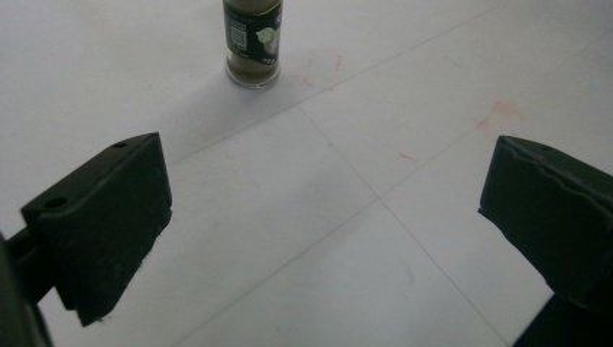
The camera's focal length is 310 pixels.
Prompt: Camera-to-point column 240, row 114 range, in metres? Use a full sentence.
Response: From where the picture was taken, point column 240, row 114 is about 0.221 m away.

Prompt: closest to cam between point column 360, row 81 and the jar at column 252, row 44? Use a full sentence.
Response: Of point column 360, row 81 and the jar at column 252, row 44, nearest the camera position is the jar at column 252, row 44.

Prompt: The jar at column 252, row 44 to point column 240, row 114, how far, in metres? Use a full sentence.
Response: The segment joining the jar at column 252, row 44 and point column 240, row 114 has a length of 0.048 m.

